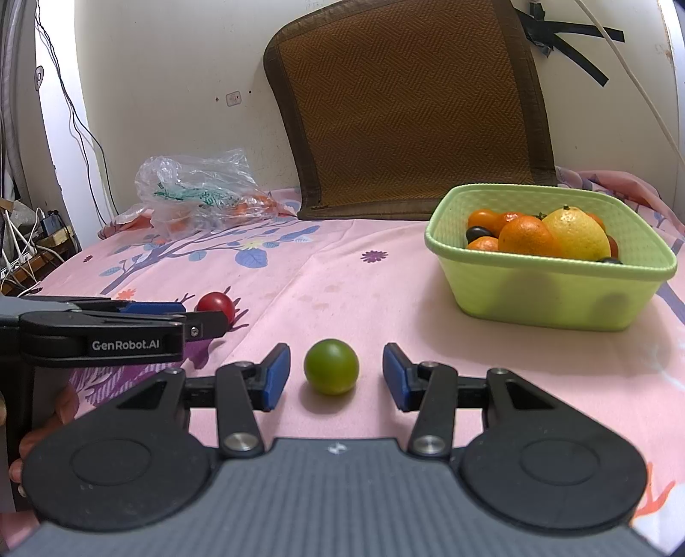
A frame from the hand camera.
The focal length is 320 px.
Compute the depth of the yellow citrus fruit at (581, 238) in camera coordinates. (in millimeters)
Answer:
approx. 154 millimeters
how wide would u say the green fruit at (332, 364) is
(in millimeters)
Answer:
approx. 27 millimeters
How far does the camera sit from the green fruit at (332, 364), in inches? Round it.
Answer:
approx. 6 inches
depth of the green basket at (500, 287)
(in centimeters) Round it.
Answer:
approx. 16 centimeters
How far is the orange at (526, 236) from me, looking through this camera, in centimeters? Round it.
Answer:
approx. 16 centimeters
